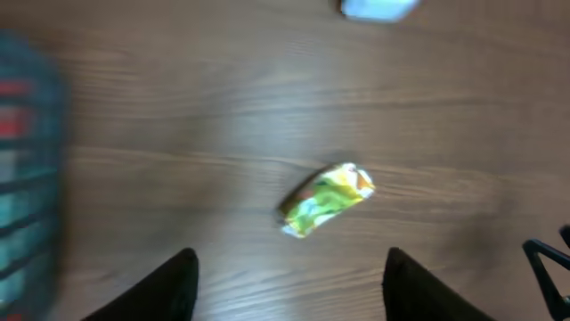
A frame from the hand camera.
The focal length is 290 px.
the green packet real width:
2.4 inches
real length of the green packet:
5.1 inches
